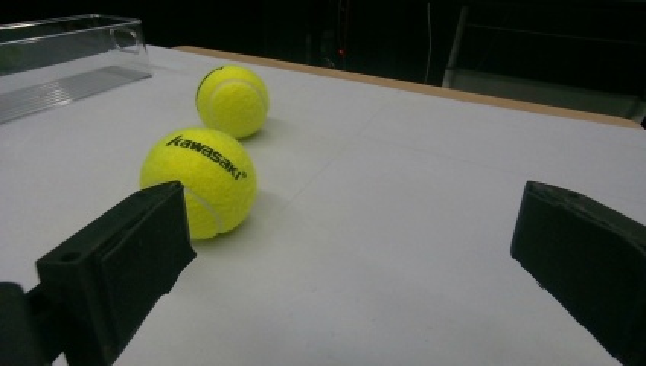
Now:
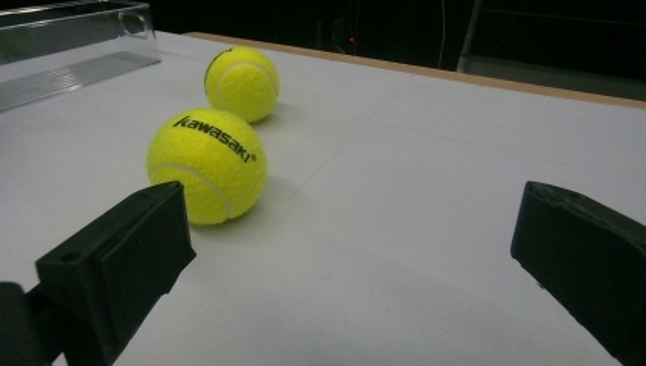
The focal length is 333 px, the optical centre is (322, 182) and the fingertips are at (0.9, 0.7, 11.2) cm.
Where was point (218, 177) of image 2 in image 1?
[210, 195]
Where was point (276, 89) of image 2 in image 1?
[266, 105]
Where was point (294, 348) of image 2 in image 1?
[283, 359]
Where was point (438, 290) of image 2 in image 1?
[425, 300]
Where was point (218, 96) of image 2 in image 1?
[209, 113]
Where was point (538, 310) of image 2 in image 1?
[526, 318]
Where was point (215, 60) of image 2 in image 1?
[206, 78]
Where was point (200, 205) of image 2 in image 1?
[192, 221]
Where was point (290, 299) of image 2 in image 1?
[279, 311]
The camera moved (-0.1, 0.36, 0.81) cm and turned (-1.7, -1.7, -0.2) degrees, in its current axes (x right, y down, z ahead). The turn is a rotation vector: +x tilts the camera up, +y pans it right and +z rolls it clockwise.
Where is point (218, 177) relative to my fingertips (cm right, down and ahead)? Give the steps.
Match in image 1: (210, 195)
Lens distortion: small
With the camera's turn undone = (210, 195) rotated by (1.7, 1.7, 0.2) degrees = (221, 185)
Shift in y = 185 - 177 = 8 px, too small to triangulate
Estimated depth ≈ 16.7 cm
Right of the camera = (x - centre x) · depth / focal length = (218 - 322) · 16.7 / 333 = -5.2 cm
Down from the camera = (y - centre y) · depth / focal length = (177 - 182) · 16.7 / 333 = -0.3 cm
Offset = (right, down, depth) - fingertips = (-5.2, -0.3, 16.7) - (0.9, 0.7, 11.2) = (-6.1, -1.0, 5.5) cm
Between the fingers? no
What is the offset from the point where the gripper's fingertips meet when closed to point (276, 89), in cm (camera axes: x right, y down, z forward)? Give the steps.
Match in image 1: (266, 105)
Lens distortion: small
With the camera's turn undone = (266, 105) rotated by (1.7, 1.7, 0.2) degrees = (276, 95)
Shift in y = 95 - 89 = 6 px, too small to triangulate
Estimated depth ≈ 29.4 cm
Right of the camera = (x - centre x) · depth / focal length = (276 - 322) · 29.4 / 333 = -4.1 cm
Down from the camera = (y - centre y) · depth / focal length = (89 - 182) · 29.4 / 333 = -8.2 cm
Offset = (right, down, depth) - fingertips = (-4.1, -8.2, 29.4) - (0.9, 0.7, 11.2) = (-5.0, -8.9, 18.2) cm
Between the fingers? no
